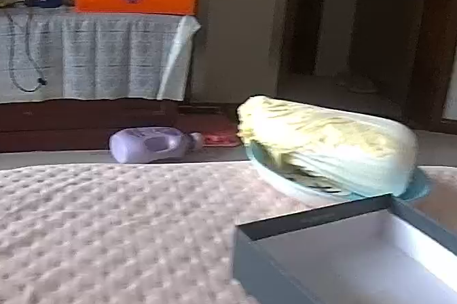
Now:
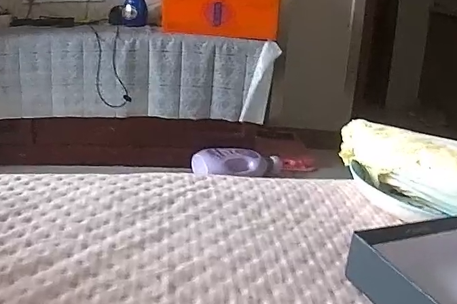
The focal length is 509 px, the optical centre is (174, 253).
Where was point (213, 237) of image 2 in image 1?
[88, 236]
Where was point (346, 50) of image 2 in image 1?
[269, 22]
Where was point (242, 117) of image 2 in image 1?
[160, 94]
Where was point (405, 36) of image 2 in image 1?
[333, 6]
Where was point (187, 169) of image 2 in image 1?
[105, 151]
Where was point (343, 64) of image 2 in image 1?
[266, 36]
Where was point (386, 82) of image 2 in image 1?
[315, 52]
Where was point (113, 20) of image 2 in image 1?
[28, 2]
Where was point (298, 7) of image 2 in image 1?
out of view
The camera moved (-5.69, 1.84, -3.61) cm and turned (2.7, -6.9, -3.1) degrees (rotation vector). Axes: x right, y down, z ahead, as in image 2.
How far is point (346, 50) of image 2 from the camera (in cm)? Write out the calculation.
Same point in image 1: (269, 22)
Lens distortion: too large to triangulate
Estimated depth: about 206.3 cm
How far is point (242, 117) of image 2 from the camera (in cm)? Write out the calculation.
Same point in image 1: (160, 94)
Lens distortion: too large to triangulate
Estimated depth: about 181.1 cm
